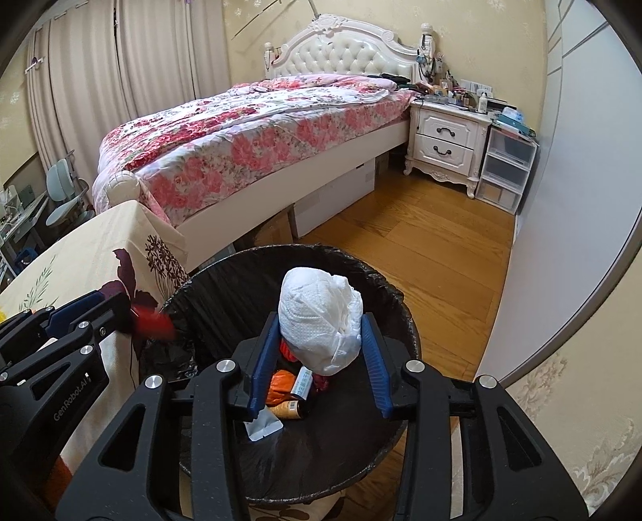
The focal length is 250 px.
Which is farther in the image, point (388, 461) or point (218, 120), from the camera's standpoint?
point (218, 120)

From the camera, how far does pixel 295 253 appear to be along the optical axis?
294 millimetres

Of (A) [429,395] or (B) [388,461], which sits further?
(B) [388,461]

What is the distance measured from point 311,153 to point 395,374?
0.97 meters

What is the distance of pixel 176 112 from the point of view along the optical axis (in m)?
1.53

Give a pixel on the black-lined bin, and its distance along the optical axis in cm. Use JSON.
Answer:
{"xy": [225, 289], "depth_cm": 28.4}

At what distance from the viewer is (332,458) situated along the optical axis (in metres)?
0.16

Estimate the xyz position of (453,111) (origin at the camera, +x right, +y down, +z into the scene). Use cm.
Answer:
(79.0, -88.7, 114.1)

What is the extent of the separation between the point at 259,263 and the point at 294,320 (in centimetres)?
20.3

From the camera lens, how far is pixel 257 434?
21.4 cm

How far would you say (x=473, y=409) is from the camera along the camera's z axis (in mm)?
58

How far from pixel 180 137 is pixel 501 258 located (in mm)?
1429

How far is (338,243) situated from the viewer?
1167 mm

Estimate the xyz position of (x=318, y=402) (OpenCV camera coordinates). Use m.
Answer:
(-0.004, 0.165, 0.250)

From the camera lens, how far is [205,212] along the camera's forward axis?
2.264 ft

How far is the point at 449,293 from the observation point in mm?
906

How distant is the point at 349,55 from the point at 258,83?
827 millimetres

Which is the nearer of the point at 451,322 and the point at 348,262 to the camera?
the point at 348,262

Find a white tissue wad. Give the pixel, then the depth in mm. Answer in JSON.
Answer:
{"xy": [321, 317], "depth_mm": 106}
